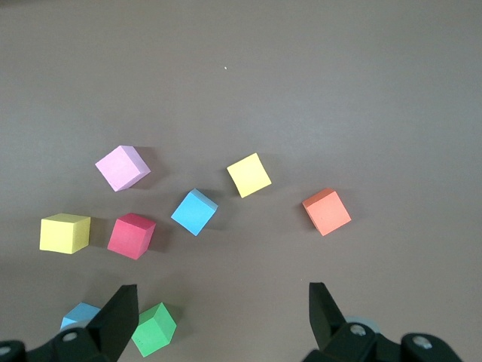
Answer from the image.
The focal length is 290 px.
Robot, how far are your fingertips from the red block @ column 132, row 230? 0.424m
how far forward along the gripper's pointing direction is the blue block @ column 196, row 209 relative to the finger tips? 0.368m
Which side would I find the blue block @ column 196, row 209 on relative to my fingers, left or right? left
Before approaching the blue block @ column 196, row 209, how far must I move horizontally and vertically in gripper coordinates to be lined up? left: 0.070m; down: 0.032m
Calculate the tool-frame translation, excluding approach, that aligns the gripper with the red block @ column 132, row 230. left: 0.190m; down: 0.073m
